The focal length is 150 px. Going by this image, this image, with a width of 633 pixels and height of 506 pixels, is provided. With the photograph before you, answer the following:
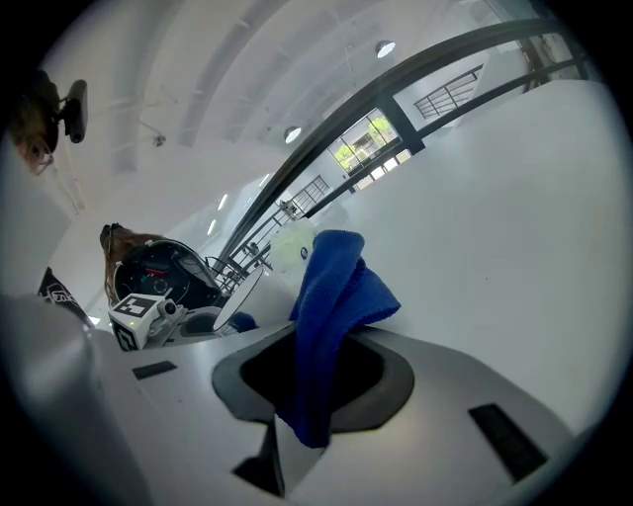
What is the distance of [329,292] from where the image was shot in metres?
0.098

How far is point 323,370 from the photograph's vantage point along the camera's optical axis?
0.089 metres

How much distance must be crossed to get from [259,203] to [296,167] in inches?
10.68

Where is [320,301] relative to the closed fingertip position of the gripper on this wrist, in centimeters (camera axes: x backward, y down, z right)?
(1.0, -2.0, 1.1)

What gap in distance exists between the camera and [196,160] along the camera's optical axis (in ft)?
8.142

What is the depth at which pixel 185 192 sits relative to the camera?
252.5 cm

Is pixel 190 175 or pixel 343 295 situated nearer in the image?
pixel 343 295

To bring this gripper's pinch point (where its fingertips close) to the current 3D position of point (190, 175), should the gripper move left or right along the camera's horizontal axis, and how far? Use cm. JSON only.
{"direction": "left", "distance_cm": 272.0}

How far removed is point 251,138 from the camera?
3.395 meters

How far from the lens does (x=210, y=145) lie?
102.02 inches

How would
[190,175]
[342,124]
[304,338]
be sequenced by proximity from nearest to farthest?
[304,338] < [342,124] < [190,175]

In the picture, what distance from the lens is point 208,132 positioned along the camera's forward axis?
2.352m

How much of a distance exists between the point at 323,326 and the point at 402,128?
0.618m

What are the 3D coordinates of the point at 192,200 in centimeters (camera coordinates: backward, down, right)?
(-270.4, -116.4, -275.1)

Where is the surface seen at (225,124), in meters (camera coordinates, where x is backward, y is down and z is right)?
(-2.484, -2.937, -2.062)

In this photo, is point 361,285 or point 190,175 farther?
point 190,175

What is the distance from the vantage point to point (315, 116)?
3.786 meters

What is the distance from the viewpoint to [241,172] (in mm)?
3604

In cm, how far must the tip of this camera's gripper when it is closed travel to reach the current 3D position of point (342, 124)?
56.3

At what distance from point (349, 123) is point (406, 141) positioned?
20.8cm

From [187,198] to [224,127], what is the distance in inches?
72.36

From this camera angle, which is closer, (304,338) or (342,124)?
(304,338)

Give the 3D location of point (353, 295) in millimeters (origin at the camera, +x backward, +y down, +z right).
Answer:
(-100, 31, 27)

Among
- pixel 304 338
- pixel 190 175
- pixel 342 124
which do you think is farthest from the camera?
pixel 190 175

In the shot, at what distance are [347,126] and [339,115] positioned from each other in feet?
0.154

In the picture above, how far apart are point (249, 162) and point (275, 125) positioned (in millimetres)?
1337
